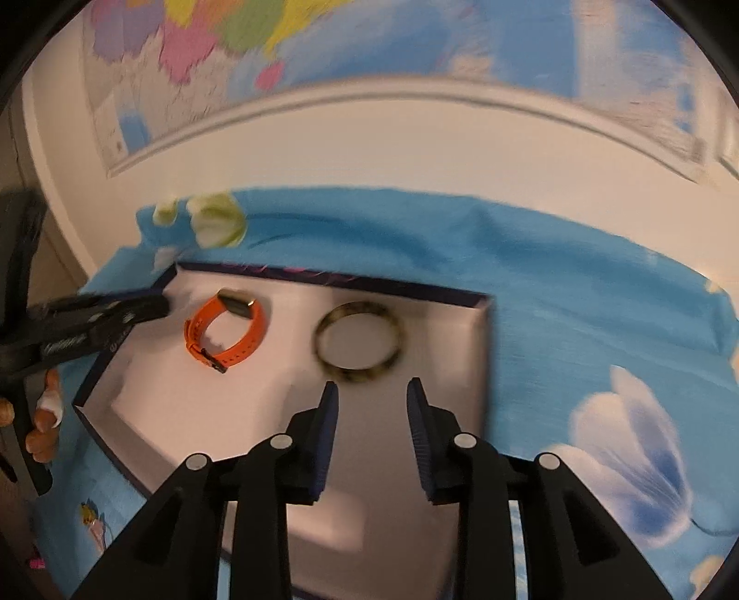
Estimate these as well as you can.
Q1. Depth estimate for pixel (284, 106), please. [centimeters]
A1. 21.2 cm

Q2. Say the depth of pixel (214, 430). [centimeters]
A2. 15.4 cm

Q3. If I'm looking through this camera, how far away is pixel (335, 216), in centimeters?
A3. 26.7 cm

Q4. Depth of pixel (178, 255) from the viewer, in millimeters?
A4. 302 mm

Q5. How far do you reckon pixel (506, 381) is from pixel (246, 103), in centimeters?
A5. 34.9 cm

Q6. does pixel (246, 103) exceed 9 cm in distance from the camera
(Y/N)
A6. Y

